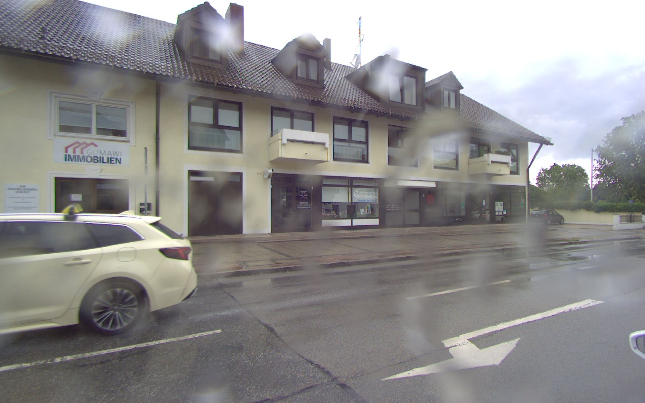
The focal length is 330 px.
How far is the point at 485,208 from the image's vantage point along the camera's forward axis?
22.8m

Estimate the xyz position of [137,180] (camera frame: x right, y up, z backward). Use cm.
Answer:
(-704, 83, -1240)

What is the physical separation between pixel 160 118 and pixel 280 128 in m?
4.62

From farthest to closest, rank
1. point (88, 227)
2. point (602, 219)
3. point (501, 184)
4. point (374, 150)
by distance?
point (602, 219) > point (501, 184) > point (374, 150) > point (88, 227)

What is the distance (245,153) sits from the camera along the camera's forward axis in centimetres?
1441

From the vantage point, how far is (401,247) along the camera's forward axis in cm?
1186

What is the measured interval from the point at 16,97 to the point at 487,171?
23069 millimetres

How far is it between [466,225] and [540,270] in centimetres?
1226

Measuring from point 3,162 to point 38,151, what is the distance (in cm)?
97

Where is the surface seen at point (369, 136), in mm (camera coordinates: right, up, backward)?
(2373, 3460, -17656)

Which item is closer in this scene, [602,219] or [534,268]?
[534,268]

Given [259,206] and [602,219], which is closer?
[259,206]

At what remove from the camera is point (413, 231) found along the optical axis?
17045mm

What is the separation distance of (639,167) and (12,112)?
45945 mm

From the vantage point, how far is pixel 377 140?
17.9 meters

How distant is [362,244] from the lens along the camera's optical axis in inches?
486

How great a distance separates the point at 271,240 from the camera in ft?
43.4

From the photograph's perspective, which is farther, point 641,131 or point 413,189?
point 641,131

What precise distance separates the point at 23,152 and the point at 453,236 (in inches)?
669

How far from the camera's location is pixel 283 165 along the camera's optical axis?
15269 millimetres

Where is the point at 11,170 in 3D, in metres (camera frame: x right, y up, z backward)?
(-10.12, 1.03, -10.67)

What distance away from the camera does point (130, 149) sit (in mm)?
12276

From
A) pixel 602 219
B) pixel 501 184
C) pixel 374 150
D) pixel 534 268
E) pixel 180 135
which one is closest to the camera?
pixel 534 268
